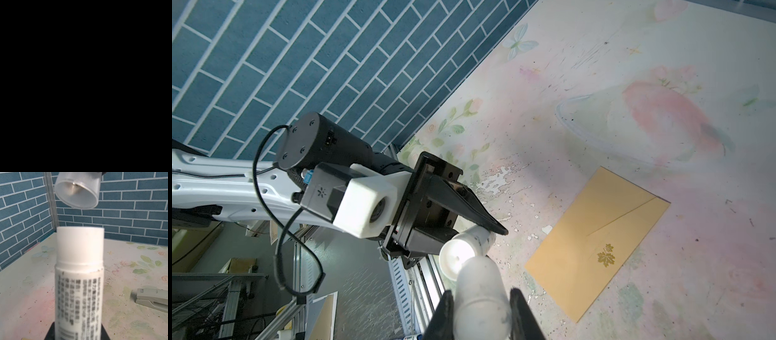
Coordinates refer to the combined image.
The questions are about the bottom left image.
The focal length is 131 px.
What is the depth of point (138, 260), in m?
0.526
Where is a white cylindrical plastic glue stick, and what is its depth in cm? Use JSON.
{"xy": [78, 285], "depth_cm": 5.8}
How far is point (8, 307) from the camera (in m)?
0.405
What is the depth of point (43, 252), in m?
0.649
